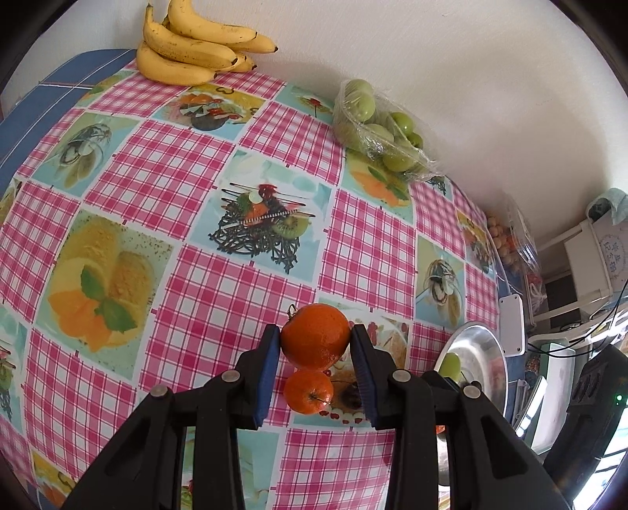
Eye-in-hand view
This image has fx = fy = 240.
Prompt: Depth estimate for the orange mandarin at pixel (315, 341), please. (in millimeters) Leave out the unit.
Response: 109

Prompt: The spot at (224, 307) — depth? (in millimeters) Leave out the unit.
Response: 181

Prompt: Depth of the spot at (502, 345) from the viewer? (in millimeters) Leave out the unit.
Response: 334

Prompt: Estimate the distance between the camera and the spot at (308, 99). (in millimeters) Leave out the unit.
Response: 321

Prompt: In terms of distance from the camera, by what margin does the spot at (293, 206) exceed the spot at (446, 392)? (in millimeters) Leave out the unit.
Response: 169

Prompt: Going by depth from the camera, is the spot at (224, 387) the nearer one relative to the spot at (479, 309)?
Response: Yes.

